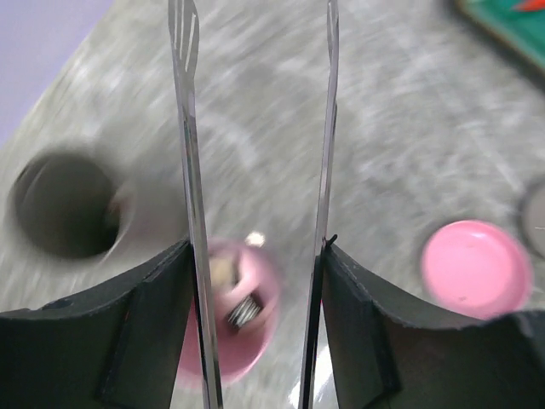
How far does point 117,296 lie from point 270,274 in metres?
0.33

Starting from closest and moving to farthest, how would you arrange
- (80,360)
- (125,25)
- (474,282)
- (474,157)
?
(80,360)
(474,282)
(474,157)
(125,25)

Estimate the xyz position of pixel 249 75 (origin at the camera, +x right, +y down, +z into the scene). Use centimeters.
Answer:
(-2.8, -17.2, 43.6)

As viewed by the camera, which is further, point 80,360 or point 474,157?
point 474,157

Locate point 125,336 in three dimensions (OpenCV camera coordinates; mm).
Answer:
(-35, 31, 79)

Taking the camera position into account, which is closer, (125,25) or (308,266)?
(308,266)

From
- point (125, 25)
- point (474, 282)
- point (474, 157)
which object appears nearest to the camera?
point (474, 282)

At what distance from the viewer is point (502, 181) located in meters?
0.41

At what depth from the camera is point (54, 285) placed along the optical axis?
417 mm

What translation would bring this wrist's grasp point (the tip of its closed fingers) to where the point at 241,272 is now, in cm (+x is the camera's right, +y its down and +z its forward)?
(-3.1, 6.2, 25.7)

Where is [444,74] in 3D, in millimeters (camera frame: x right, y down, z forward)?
(223, -170, 424)

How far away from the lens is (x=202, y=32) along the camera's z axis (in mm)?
446

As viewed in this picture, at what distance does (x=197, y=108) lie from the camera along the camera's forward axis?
1.424 feet

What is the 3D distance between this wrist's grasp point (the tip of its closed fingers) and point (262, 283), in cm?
26.6

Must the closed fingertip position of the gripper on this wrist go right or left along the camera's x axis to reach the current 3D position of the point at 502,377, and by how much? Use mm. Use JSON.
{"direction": "right", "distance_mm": 31}

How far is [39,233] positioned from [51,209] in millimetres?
31

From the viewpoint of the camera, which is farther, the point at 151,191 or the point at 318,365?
the point at 151,191

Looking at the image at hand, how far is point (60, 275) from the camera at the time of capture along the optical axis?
41.8cm

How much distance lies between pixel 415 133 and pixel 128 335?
41.9 centimetres

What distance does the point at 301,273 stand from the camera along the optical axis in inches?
15.96

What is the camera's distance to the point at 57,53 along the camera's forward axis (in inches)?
17.11

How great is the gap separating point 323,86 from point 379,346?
409mm

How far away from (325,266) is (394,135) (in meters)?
0.34

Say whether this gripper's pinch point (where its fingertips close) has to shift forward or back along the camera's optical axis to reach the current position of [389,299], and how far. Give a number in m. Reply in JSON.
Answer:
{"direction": "back", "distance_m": 0.067}

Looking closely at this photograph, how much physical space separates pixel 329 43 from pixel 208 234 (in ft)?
0.96

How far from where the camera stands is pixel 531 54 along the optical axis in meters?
0.41

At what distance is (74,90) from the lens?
44.5cm
